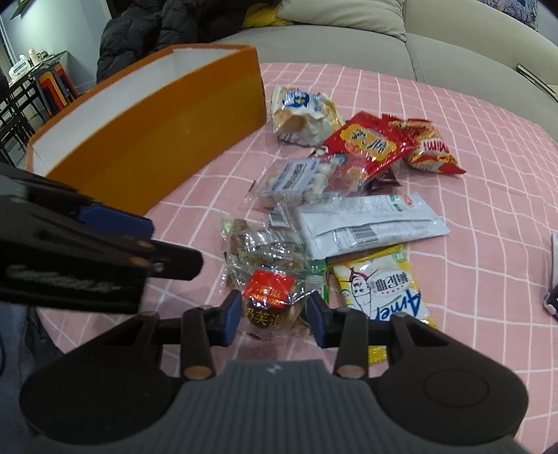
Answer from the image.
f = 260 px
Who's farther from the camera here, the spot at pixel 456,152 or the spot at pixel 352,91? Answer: the spot at pixel 352,91
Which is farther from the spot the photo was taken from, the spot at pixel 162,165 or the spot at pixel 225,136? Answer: the spot at pixel 225,136
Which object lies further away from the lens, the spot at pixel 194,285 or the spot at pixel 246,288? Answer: the spot at pixel 194,285
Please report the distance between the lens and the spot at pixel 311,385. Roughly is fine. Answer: roughly 5 cm
